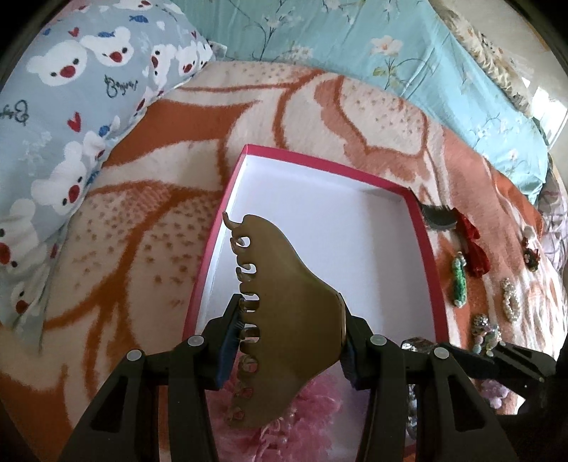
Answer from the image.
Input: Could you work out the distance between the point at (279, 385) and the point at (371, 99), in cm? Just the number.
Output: 44.7
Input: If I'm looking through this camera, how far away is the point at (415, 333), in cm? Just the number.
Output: 17.6
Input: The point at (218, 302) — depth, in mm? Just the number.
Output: 158
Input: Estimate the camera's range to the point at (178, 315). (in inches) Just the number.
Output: 5.7
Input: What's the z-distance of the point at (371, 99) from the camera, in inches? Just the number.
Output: 13.1
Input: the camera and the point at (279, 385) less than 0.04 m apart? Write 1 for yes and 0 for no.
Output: 0
